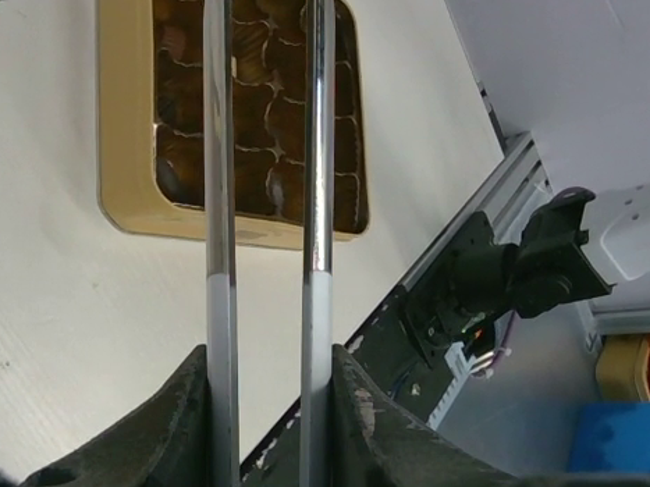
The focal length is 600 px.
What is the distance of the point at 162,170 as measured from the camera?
1.101ft

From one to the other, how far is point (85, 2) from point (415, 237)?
35.2cm

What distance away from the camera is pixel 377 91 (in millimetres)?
577

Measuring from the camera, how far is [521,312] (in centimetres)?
54.7

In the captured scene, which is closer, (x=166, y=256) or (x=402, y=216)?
(x=166, y=256)

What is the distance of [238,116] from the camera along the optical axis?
37.6 cm

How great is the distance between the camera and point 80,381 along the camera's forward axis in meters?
0.311

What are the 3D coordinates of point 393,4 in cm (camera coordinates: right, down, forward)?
(6.7, -23.9, 62.3)

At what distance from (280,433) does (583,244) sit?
0.277 meters

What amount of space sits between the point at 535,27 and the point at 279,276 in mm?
515

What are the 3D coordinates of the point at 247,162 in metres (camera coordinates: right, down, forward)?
(-0.049, -0.050, 0.373)

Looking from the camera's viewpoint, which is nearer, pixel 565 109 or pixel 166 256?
pixel 166 256

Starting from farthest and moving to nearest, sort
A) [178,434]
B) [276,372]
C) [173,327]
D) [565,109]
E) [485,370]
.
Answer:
[565,109], [485,370], [276,372], [173,327], [178,434]

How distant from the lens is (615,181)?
2.639ft

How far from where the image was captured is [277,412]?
0.416 m

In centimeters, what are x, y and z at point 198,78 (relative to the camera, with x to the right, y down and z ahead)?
(-7.5, -9.6, 35.1)

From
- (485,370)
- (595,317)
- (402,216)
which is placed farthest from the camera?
(595,317)

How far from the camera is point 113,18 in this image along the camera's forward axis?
0.342 meters

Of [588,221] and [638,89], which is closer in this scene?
[588,221]

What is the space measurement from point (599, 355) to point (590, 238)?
0.473 metres

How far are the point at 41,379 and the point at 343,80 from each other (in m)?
0.283

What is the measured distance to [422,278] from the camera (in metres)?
0.572

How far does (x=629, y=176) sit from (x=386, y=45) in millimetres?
392
